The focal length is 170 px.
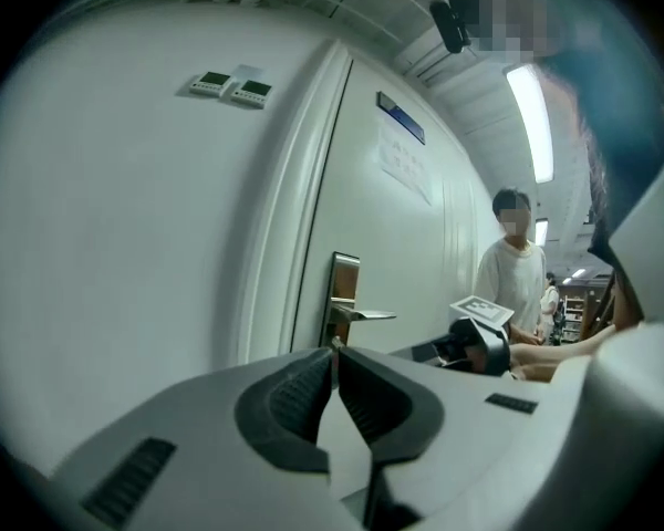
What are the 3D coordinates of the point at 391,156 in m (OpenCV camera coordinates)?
(0.193, -0.358, 0.476)

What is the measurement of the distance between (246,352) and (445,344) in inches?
11.85

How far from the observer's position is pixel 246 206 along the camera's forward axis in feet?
0.933

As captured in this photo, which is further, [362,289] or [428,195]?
[428,195]

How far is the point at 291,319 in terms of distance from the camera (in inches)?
12.72

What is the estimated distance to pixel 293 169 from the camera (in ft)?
1.022

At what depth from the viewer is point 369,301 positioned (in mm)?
419

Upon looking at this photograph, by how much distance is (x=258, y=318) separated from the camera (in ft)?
0.908

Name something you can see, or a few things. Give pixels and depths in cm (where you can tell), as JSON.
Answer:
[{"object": "white shirt", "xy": [520, 279]}, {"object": "lock plate", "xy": [344, 295], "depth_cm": 37.1}]

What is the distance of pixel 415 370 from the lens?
7.1cm

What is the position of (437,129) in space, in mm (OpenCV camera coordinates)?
(586, -762, 690)

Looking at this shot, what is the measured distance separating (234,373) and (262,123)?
447 mm

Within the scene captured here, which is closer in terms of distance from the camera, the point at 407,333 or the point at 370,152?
the point at 370,152

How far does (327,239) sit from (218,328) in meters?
0.279

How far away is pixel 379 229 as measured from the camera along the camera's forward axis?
0.438 m

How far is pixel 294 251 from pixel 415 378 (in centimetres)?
29.6

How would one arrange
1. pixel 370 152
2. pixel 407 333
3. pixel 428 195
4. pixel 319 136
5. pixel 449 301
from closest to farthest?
pixel 319 136 < pixel 370 152 < pixel 407 333 < pixel 428 195 < pixel 449 301

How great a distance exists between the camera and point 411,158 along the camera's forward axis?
0.528m
